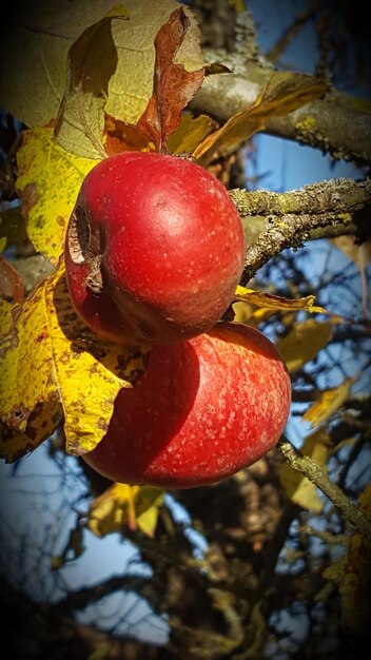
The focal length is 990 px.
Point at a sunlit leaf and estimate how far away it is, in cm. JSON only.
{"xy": [88, 91], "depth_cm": 33.7}
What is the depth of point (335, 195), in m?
0.370
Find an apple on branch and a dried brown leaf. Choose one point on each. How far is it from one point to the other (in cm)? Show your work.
Apple on branch: pixel (198, 410), depth ≈ 35.7 cm
Dried brown leaf: pixel (169, 83), depth ≈ 33.9 cm
Difference across the image ≈ 11.4 cm
Depth difference = 35.7 - 33.9 = 1.8 cm
Straight-line distance = sqrt(difference across the image^2 + depth difference^2) = sqrt(11.4^2 + 1.8^2) = 11.5 cm
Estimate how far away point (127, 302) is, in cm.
29.8
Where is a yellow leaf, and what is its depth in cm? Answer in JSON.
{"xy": [49, 189], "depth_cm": 35.2}
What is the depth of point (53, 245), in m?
0.345
